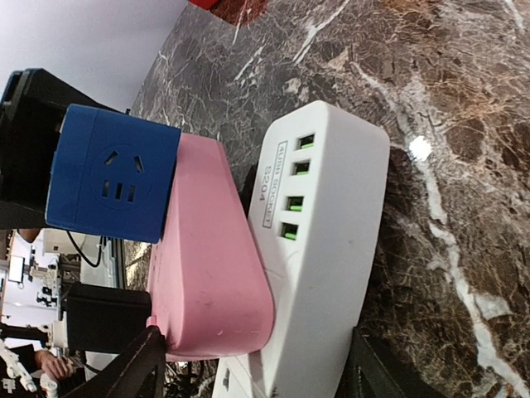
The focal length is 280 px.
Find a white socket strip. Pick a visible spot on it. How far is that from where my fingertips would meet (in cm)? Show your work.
Where the fingertips would meet: at (258, 343), depth ~ 9.4 cm
White socket strip: at (319, 194), depth ~ 8.4 cm
Ahead = object depth - fingertip depth = 8.4 - 9.4 = -1.0 cm
Right of the fingertips ~ 1.8 cm
Down from the fingertips ~ -5.3 cm
Distance = sqrt(ahead**2 + right**2 + down**2) = sqrt((-1.0)**2 + 1.8**2 + (-5.3)**2) = 5.7 cm
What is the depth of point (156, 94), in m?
0.44
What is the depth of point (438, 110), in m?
0.09
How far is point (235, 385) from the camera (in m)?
0.10
